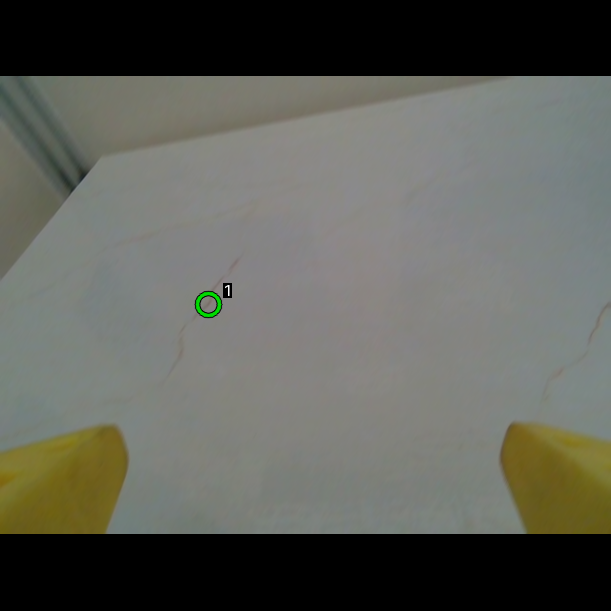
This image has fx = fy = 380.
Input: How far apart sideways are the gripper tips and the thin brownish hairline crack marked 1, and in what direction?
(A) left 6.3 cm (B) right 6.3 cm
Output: A
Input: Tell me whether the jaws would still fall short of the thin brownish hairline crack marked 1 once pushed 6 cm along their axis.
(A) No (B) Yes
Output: B
